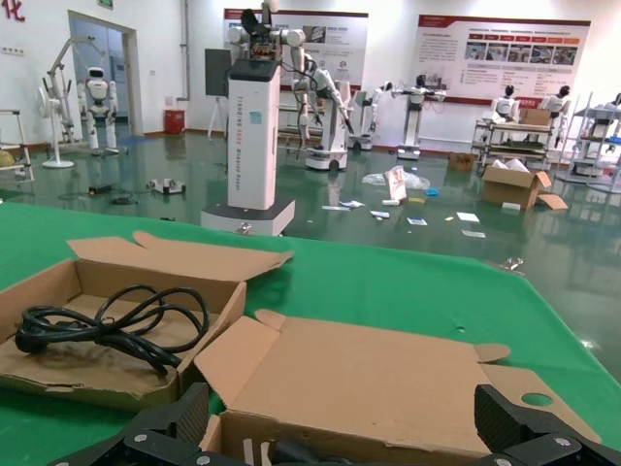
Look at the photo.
<question>The spot at pixel (120, 292) or the spot at pixel (381, 95), which one's closer? Use a full sentence.</question>
<answer>Checking the spot at pixel (381, 95) against the spot at pixel (120, 292), the one with less depth is the spot at pixel (120, 292).</answer>
<question>Which sits further from the lens, the spot at pixel (443, 142) or the spot at pixel (365, 225)? Use a full sentence.</question>
<answer>Comparing the spot at pixel (443, 142) and the spot at pixel (365, 225), the more distant object is the spot at pixel (443, 142).</answer>
<question>How far back from the lens is the spot at pixel (495, 198)? Use a full sentence.</question>
<answer>The z-distance from the camera to the spot at pixel (495, 198) is 4.44 metres.</answer>
<question>the depth at the spot at pixel (416, 200)? Use a full sentence.</question>
<answer>The z-distance from the camera to the spot at pixel (416, 200) is 4.31 metres.</answer>
<question>how far is the spot at pixel (495, 198) from the spot at pixel (365, 225) in real life
Reply in plain English.</question>
<answer>Straight-line distance, the spot at pixel (365, 225) to the spot at pixel (495, 198): 2.02 metres.</answer>
<question>How much is the distance from the spot at pixel (381, 95) to the spot at pixel (55, 28)? Use a full sentence.</question>
<answer>distance from the spot at pixel (381, 95) to the spot at pixel (55, 28) is roughly 4.87 metres</answer>
<question>Let me know the depth of the spot at pixel (55, 28). Use a full sentence.</question>
<answer>The range from the camera to the spot at pixel (55, 28) is 4.97 metres.</answer>
